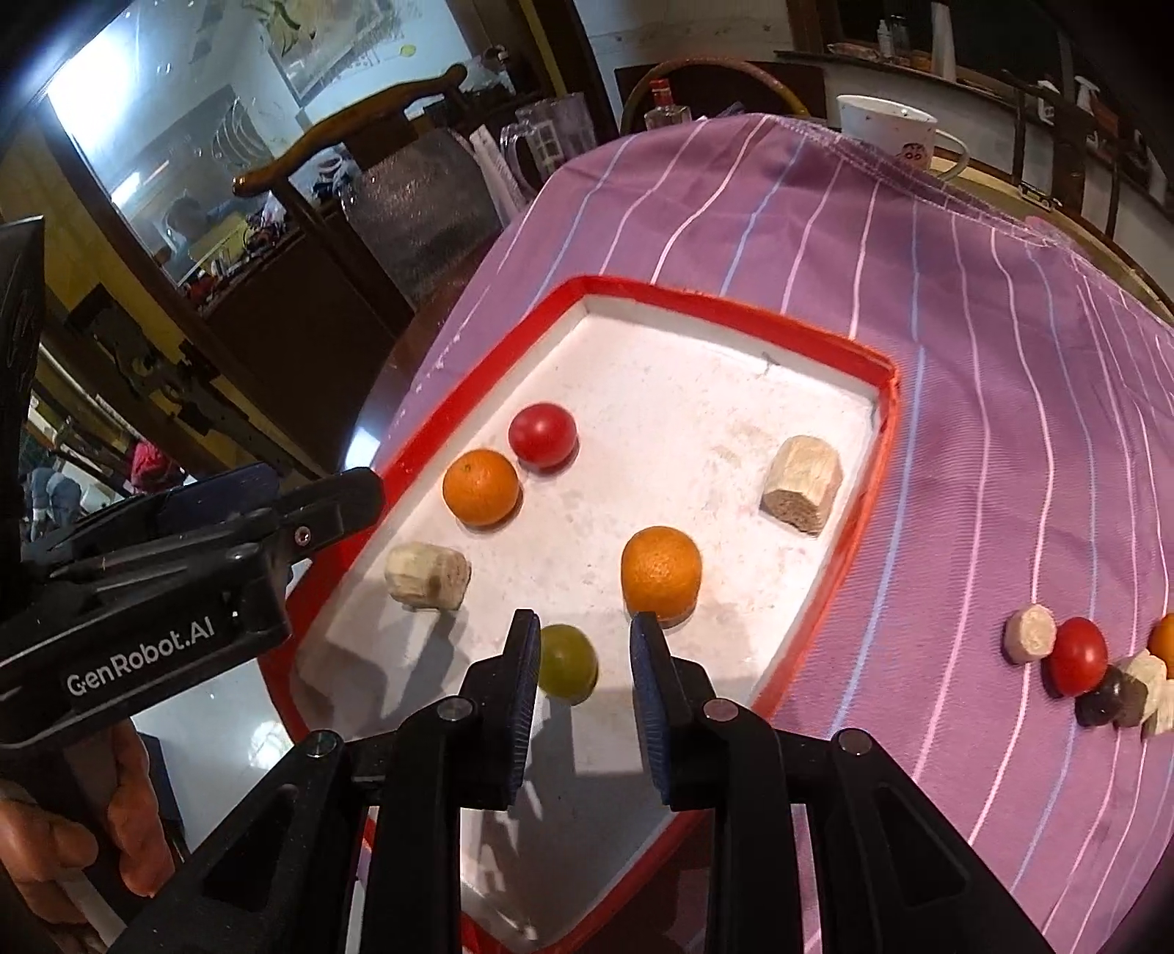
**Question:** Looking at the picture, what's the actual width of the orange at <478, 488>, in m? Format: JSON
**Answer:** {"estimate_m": 0.035}

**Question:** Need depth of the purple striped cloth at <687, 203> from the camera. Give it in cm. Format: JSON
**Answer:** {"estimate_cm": 28.1}

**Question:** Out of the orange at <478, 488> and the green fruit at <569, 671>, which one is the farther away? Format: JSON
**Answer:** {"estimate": "orange"}

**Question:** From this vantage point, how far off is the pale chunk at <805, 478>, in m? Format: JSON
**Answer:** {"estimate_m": 0.155}

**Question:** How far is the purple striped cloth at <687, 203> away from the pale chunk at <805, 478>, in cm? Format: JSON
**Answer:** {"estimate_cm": 25.4}

